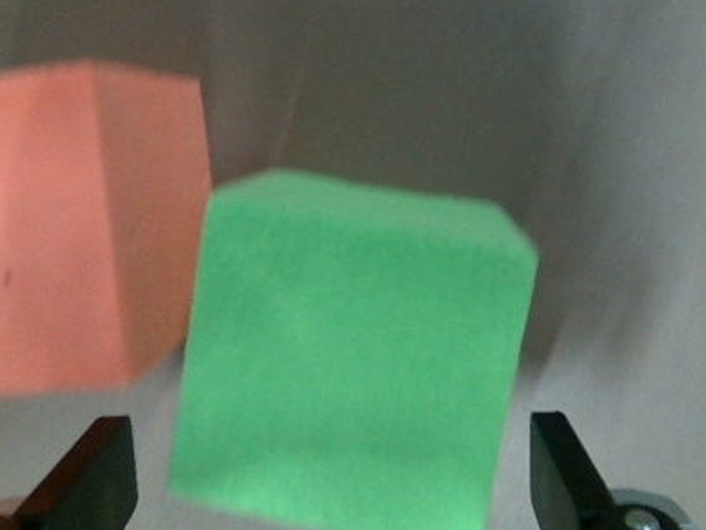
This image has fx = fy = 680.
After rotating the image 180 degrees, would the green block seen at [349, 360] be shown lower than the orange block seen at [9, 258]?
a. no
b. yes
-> a
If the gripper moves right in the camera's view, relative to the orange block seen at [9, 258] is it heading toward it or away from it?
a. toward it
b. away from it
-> b
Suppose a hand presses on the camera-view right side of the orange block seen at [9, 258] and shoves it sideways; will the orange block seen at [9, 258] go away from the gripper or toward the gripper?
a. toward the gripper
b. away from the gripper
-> b
